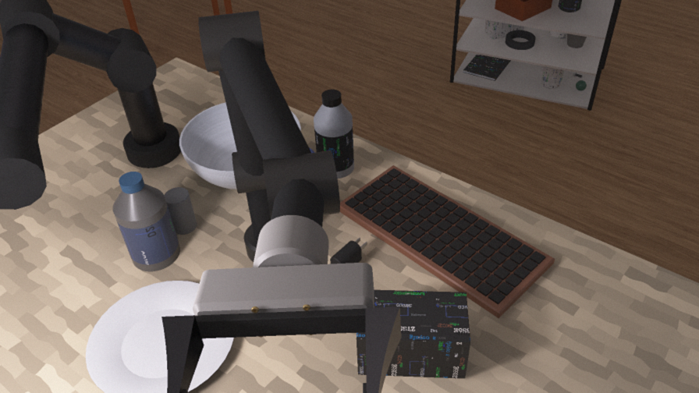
**Question:** the bottle seen at (335, 132) vs the plate seen at (140, 341), which is further away
Answer in JSON.
**Answer:** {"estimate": "bottle"}

**Question:** How far from the camera would you say the cylinder seen at (181, 210) is in cm? Answer in JSON.
**Answer:** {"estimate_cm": 95.0}

**Question:** In this picture, how far from the camera is the surface at (161, 182) in cm? Answer in JSON.
**Answer:** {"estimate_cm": 107.5}

